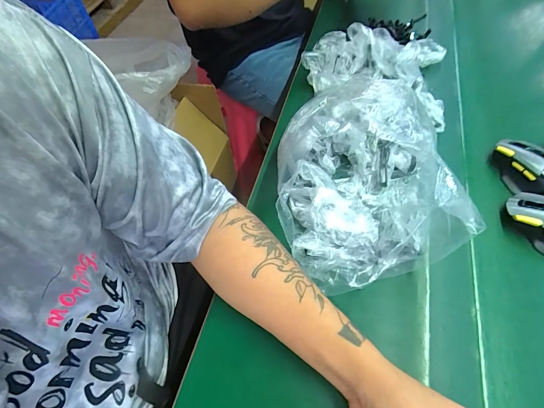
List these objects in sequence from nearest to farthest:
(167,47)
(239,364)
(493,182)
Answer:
(239,364) < (493,182) < (167,47)

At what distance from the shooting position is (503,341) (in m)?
0.33

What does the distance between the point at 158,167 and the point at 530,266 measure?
0.44 m

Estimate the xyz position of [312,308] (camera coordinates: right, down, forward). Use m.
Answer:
(0.040, 0.104, 0.303)

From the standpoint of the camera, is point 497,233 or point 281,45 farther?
point 281,45

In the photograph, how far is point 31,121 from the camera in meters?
0.18

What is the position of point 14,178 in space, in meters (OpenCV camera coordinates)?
(-0.153, -0.015, 0.181)

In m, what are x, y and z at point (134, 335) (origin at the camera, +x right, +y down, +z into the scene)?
(-0.150, 0.145, 0.333)

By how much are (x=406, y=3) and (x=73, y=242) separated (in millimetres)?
730

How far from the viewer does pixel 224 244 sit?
0.33 m

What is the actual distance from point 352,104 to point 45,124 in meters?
0.36

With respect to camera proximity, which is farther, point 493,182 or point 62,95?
point 493,182

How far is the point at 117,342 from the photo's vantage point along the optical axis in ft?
1.04

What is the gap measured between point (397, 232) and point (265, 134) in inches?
31.81

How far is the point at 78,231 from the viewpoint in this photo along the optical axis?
0.744ft

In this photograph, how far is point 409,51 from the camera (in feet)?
1.50

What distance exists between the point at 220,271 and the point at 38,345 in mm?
165

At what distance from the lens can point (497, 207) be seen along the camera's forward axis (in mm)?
403

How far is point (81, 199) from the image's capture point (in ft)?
0.73

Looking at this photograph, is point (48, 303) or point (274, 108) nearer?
point (48, 303)

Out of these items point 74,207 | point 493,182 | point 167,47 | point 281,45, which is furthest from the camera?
point 281,45

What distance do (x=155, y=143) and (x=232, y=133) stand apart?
0.90 meters

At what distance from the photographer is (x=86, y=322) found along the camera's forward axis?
0.27 meters
